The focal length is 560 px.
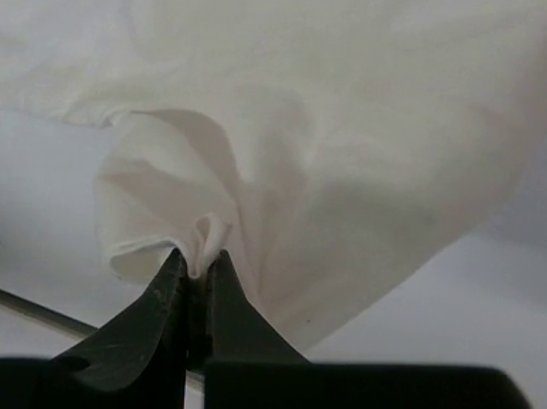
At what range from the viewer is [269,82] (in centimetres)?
23.6

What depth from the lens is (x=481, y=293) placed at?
0.778ft

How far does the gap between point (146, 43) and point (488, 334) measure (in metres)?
0.199

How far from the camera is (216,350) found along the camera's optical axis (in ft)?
0.270

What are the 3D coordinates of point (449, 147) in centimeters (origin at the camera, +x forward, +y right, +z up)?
(21.3, 6.5, 2.1)

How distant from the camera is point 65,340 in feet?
1.253

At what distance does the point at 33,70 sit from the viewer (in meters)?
0.287

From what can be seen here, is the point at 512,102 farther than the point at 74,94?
No

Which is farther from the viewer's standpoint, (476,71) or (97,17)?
(97,17)

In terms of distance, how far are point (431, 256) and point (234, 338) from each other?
0.541ft

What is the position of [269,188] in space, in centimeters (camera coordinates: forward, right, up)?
(24.6, -0.2, 0.7)

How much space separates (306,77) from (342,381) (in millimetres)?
205

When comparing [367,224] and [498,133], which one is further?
[367,224]

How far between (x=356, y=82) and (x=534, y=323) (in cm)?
12.1

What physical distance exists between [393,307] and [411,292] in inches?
0.53

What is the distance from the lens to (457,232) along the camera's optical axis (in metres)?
0.228

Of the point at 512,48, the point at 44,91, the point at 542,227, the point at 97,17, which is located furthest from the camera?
the point at 44,91

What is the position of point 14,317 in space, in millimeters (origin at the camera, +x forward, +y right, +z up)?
(401, -193, -85)

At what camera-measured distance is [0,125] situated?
0.321 metres

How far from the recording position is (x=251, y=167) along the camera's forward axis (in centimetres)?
24.5

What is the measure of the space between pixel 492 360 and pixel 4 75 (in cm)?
28.6

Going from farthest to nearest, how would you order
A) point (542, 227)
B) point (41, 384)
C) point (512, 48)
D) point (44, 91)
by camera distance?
point (44, 91) > point (542, 227) > point (512, 48) > point (41, 384)

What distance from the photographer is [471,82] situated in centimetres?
20.1
